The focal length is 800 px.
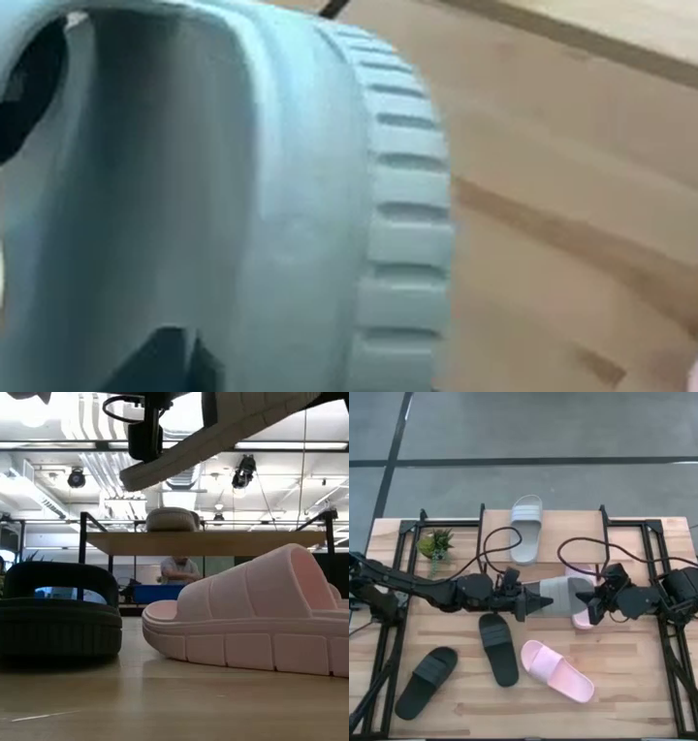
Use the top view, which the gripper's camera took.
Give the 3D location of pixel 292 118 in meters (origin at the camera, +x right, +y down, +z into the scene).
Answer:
(-0.006, -0.008, 0.080)

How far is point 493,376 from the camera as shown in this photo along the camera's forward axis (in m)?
0.374

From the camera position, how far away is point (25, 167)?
0.533 ft

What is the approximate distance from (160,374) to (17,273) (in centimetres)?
8.6

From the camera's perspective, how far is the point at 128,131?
131mm

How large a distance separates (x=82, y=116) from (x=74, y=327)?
0.040 metres

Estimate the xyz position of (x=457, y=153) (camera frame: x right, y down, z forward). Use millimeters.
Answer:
(54, -22, 443)

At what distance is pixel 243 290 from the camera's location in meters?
0.076

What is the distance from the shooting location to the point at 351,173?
7.9 centimetres

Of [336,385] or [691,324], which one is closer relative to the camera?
[336,385]

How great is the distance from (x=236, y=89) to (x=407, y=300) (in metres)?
0.031

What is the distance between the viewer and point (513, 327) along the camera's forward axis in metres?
0.384

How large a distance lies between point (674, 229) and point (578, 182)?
0.155 ft

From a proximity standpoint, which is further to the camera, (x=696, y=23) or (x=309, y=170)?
(x=696, y=23)

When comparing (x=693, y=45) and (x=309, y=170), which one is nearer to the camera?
(x=309, y=170)

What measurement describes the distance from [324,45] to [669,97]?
1.204 ft

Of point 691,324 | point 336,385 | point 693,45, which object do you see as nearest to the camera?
point 336,385

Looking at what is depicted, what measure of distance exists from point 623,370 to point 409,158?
307mm

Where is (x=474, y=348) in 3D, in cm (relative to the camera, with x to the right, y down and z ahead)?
(5.5, 7.1, 38.3)

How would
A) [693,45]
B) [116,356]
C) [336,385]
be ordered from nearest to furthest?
[336,385], [116,356], [693,45]

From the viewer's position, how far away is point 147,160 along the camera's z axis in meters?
0.123

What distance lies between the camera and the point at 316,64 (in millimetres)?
86

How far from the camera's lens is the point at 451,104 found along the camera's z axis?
0.461m
